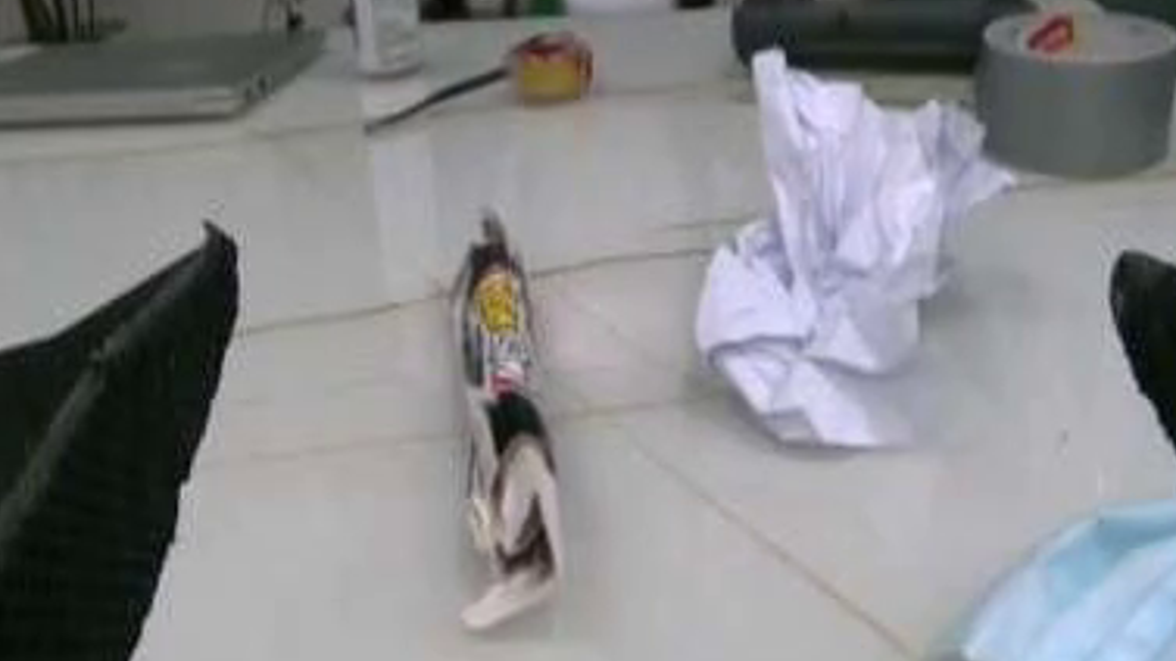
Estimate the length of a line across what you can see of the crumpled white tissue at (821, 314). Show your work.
Physical size ≈ 15.0 cm
Edges: (782, 438), (887, 108)
Size in the image = sqrt((887 - 782)^2 + (438 - 108)^2) = 346 px
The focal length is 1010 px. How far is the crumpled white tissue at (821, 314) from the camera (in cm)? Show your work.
Distance = focal length * physical size / size in the image = 1010 * 15.0 / 346 = 43.8 cm
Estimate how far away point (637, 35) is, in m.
0.893
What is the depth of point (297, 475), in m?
0.388
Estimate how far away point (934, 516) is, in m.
0.336
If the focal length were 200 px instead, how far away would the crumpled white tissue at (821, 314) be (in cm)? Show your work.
Distance = focal length * physical size / size in the image = 200 * 15.0 / 346 = 8.7 cm
